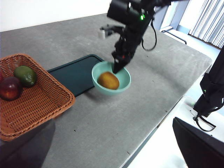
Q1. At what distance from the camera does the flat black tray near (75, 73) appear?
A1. 24.3 in.

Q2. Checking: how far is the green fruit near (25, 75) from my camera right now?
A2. 18.9 in.

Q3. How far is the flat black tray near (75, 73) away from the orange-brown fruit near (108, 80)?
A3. 6.6 in.

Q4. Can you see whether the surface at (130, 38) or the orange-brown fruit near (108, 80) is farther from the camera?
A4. The orange-brown fruit near (108, 80).

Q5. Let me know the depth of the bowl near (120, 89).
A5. 20.4 in.

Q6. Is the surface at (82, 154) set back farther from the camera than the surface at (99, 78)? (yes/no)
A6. No.

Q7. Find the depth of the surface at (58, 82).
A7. 18.8 in.

